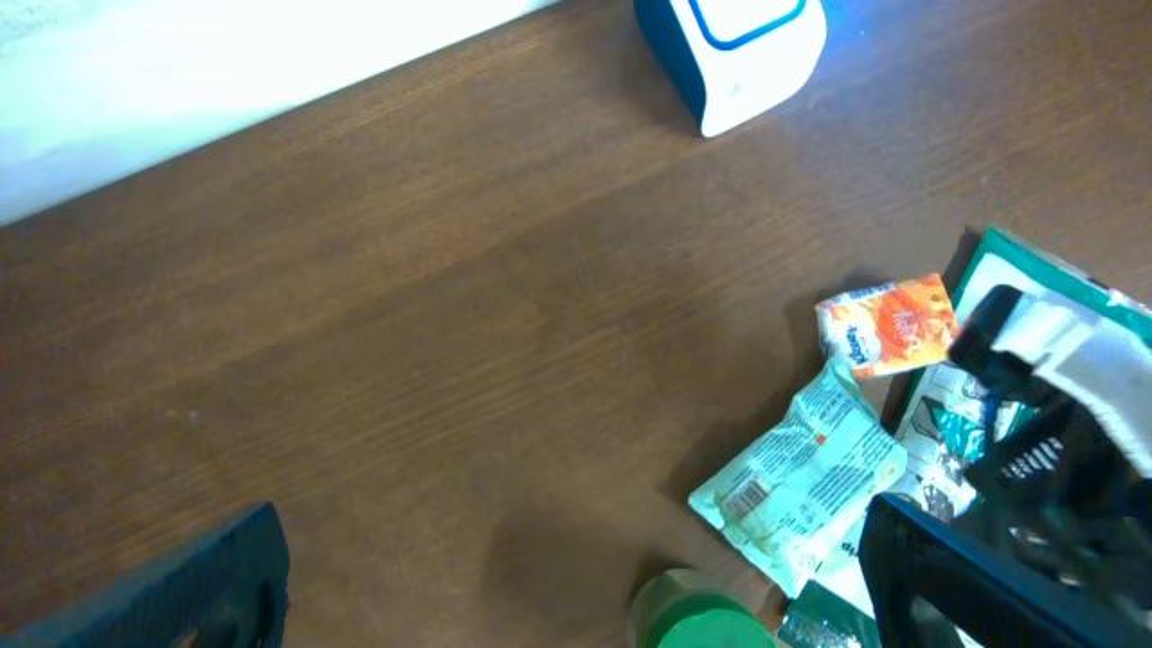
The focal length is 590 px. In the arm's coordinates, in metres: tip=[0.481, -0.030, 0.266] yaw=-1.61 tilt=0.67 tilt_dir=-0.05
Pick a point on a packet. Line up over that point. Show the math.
Packet: at (890, 330)
Going straight down, the gripper lands at: (571, 473)
Offset right in the picture: about 0.196 m
Offset up in the picture: about 0.089 m
Picture right, in the arm's axes = (cos(yaw), sin(yaw)) = (cos(-1.61), sin(-1.61)) = (-0.039, -0.999)
Picture up, in the arm's axes = (-sin(yaw), cos(yaw)) = (0.999, -0.039)
Move = offset right * picture right + offset up * picture up = 0.196 * (-0.039, -0.999) + 0.089 * (0.999, -0.039) = (0.081, -0.199) m
New position = tip + move = (0.481, -0.030) + (0.081, -0.199) = (0.562, -0.229) m
Length of the move = sqrt(0.081^2 + (-0.199)^2) = 0.215 m
Lined up to begin with (within 0.02 m)? 0.215 >= 0.02, so no
